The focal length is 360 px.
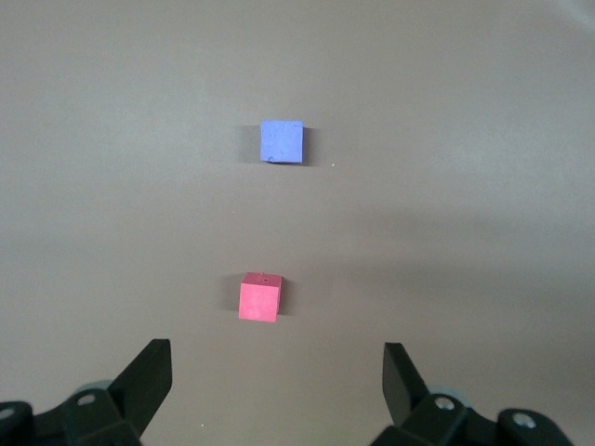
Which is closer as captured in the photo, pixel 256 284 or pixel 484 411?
pixel 256 284

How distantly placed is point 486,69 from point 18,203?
799 millimetres

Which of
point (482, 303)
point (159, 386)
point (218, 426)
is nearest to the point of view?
point (159, 386)

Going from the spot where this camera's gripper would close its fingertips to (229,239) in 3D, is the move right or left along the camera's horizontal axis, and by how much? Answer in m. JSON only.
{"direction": "left", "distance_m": 0.110}

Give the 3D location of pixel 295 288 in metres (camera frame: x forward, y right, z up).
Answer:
(0.620, -0.009, -0.106)

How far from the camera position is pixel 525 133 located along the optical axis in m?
0.573

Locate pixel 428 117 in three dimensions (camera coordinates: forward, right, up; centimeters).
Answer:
(57.2, 20.3, 17.5)

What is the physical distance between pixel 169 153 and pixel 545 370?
29.60 inches

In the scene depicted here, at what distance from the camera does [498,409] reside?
0.649m

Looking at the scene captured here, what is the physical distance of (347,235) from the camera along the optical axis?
604mm

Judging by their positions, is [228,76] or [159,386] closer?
[159,386]

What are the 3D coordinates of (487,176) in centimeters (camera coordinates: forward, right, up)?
(58.4, 30.5, 8.3)

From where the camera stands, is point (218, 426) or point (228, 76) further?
point (218, 426)

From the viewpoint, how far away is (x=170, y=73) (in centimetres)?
56.8

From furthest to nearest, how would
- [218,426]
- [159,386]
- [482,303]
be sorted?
[218,426] > [482,303] > [159,386]

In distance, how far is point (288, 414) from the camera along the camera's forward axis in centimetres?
65.9

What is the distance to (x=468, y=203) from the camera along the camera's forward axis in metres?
0.592

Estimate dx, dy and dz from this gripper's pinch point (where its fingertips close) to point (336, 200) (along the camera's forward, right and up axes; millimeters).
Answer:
(431, 69, 106)

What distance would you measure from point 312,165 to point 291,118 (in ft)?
0.271

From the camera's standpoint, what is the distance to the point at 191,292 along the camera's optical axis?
625 millimetres

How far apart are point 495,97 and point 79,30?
0.662m

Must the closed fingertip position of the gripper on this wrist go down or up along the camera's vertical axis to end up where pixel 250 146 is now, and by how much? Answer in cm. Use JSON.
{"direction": "up", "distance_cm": 19.3}

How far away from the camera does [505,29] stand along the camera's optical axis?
21.61 inches

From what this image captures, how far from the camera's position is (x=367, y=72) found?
562 millimetres

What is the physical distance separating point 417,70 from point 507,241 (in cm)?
31.7

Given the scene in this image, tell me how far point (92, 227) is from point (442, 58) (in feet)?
2.083

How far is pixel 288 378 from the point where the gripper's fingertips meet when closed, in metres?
0.527
